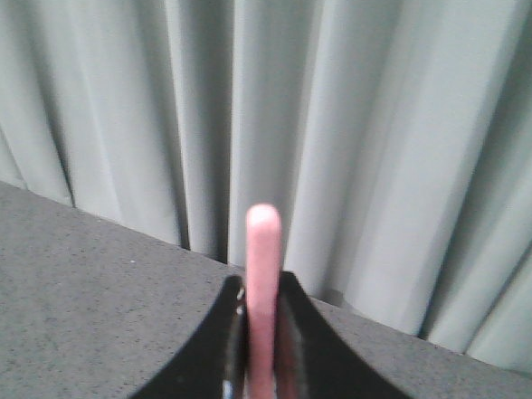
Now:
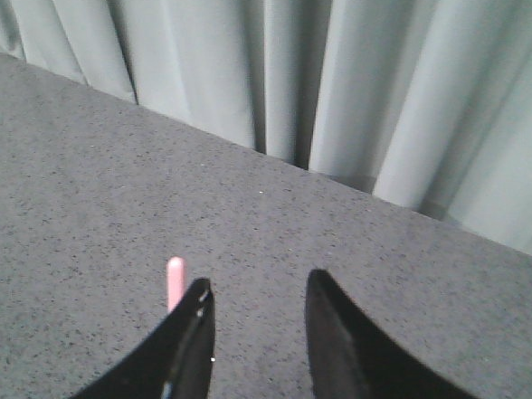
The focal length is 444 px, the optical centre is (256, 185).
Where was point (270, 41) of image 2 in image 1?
[191, 161]
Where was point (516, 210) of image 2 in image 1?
[385, 293]
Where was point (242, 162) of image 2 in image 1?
[169, 258]
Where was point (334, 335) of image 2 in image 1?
on the gripper
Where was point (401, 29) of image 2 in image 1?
[290, 156]
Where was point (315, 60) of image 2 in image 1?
[228, 175]
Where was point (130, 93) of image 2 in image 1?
[68, 197]
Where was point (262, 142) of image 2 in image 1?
[187, 239]
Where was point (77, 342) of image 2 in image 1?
out of view
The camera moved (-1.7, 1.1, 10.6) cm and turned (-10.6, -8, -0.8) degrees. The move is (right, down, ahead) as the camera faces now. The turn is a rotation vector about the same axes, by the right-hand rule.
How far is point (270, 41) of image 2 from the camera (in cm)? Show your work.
In image 1: (191, 161)
Lens distortion: small
Corrected for the turn = (191, 161) rotated by (10.6, 8, 0.8) degrees = (254, 77)
Parallax in y = 77 - 41 = 36 px
Pixels from centre = 77 - 185 = -108 px
Depth = (focal length * move down - pixels from centre * move ahead) / parallax = (444 * 1.1 - (-108) * 10.6) / 36 = (488.4 - (-1144.8)) / 36 = 1633.2 / 36 = 45.4 cm
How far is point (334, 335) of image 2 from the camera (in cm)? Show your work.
In image 1: it moves with the camera, so can't triangulate
Estimated depth ~ 8.2 cm
